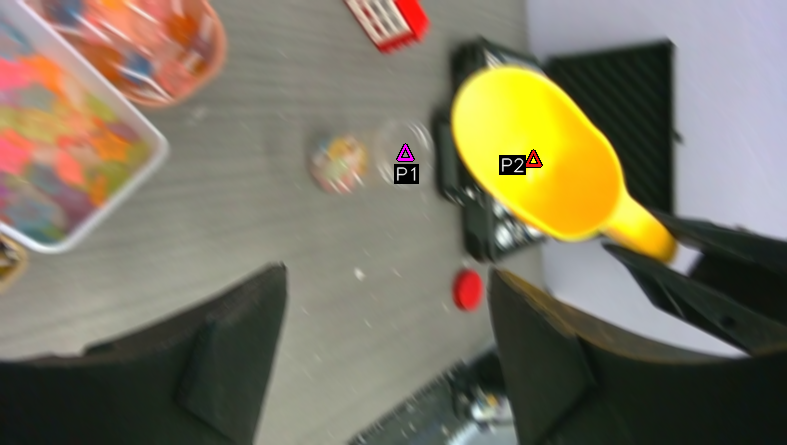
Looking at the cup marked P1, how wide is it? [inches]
Approximately 2.7 in.
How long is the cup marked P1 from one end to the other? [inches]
Approximately 5.1 in.
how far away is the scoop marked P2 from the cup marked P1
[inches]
Approximately 6.3 in.
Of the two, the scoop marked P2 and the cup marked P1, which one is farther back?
The cup.
